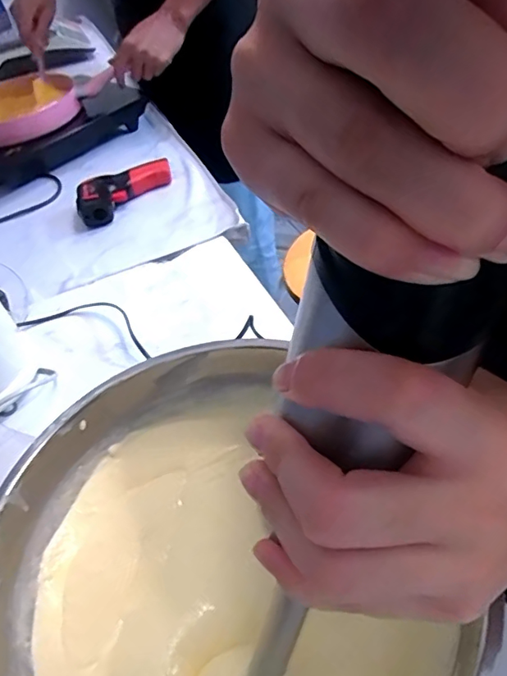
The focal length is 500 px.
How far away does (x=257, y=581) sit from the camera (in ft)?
1.103

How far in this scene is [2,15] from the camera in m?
1.840

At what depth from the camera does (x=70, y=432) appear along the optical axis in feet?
1.247

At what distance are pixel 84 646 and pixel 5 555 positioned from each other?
0.253 feet

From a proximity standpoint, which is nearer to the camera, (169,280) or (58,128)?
(169,280)

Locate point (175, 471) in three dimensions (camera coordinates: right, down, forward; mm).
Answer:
(-62, 106, 401)

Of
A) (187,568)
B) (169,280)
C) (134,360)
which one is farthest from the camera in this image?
(169,280)

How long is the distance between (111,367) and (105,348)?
33mm

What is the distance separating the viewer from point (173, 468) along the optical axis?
40.4 centimetres

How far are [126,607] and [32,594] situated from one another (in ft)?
0.214

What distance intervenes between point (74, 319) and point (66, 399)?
0.135 metres

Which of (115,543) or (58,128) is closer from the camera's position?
(115,543)

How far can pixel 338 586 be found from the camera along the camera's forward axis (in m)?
0.137

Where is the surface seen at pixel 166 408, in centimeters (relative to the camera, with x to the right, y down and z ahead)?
(-7.4, 6.0, 42.6)

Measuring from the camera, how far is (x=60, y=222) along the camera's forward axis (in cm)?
83.7

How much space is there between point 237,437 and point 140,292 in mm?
327

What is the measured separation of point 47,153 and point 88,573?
2.727 feet

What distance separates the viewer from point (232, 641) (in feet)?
1.016

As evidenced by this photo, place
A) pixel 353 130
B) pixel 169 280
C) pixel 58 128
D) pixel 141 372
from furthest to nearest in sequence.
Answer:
pixel 58 128 → pixel 169 280 → pixel 141 372 → pixel 353 130

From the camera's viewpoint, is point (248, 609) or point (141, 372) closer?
point (248, 609)

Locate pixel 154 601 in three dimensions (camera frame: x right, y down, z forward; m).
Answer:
(-0.066, 0.175, 0.335)

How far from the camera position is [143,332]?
2.032 ft

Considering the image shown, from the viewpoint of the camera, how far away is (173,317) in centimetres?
63.8
